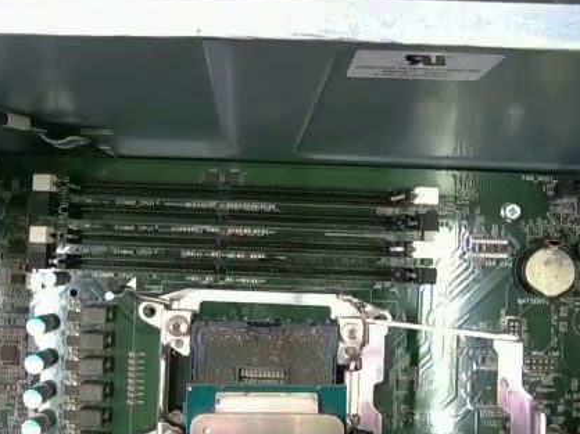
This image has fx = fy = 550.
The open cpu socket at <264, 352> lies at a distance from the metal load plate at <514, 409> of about 9 centimeters.
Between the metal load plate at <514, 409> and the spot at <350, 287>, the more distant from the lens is the spot at <350, 287>.
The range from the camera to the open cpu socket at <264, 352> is 22 centimeters.
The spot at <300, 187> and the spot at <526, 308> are 11 centimeters apart.
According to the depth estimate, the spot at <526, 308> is 23 centimeters from the camera.
